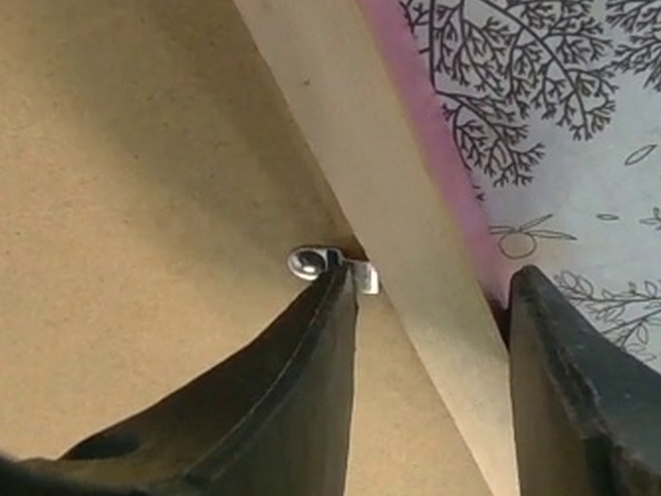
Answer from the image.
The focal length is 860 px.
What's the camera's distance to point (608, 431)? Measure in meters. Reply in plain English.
The distance between the lens and point (608, 431) is 0.076 meters.

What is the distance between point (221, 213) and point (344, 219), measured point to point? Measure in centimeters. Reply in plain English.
The segment joining point (221, 213) and point (344, 219) has a length of 2.0 centimeters.

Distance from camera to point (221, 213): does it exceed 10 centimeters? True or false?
true

